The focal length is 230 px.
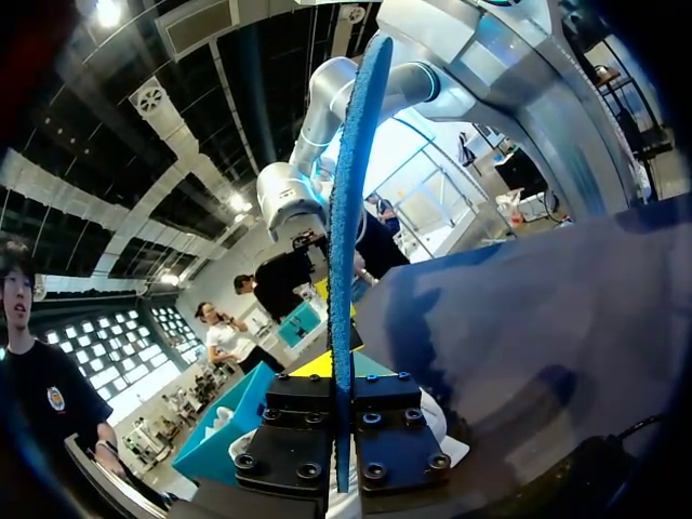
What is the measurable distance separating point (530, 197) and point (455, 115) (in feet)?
5.582

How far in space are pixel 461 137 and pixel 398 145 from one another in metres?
1.010

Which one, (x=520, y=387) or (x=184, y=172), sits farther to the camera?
(x=184, y=172)

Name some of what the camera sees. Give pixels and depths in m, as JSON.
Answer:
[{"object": "insole", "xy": [348, 195], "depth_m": 0.061}]

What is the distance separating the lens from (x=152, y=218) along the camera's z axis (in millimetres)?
4476

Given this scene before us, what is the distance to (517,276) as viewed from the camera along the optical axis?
305mm

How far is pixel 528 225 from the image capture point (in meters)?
1.633

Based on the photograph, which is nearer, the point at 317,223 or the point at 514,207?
the point at 317,223

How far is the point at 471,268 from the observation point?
46.2 cm

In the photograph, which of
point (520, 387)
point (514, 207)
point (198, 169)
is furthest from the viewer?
point (198, 169)

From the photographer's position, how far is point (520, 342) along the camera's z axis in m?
0.207

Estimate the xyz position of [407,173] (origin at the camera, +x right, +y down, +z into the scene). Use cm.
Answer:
(97.2, -141.2, 325.6)

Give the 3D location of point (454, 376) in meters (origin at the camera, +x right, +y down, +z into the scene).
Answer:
(0.150, 0.153, 0.259)

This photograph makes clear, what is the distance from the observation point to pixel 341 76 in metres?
0.354

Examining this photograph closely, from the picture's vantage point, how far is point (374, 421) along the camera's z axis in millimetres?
63

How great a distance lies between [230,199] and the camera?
6.786 metres

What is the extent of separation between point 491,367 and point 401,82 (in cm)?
56.5

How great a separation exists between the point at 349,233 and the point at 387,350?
1.498ft
